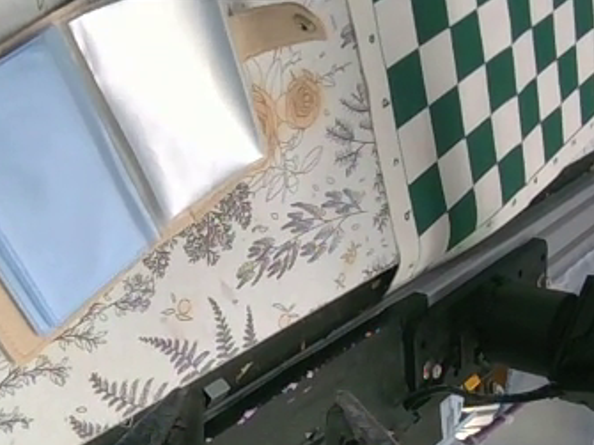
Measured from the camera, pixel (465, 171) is 536 mm away.
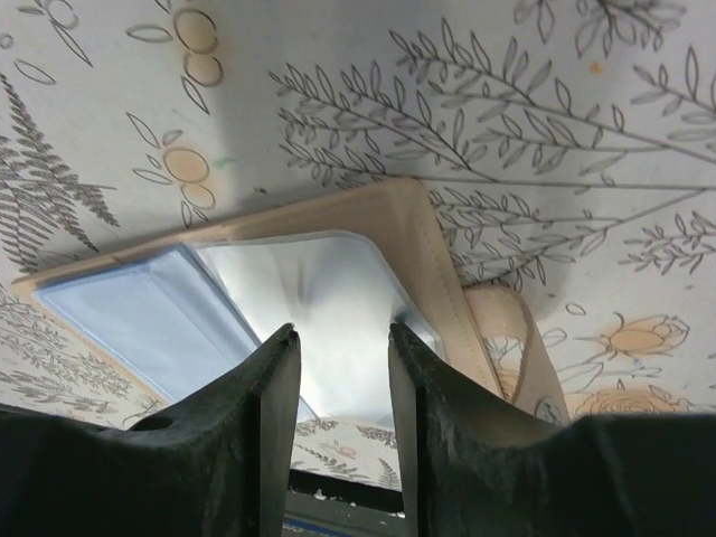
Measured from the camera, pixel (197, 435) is 66 mm away.
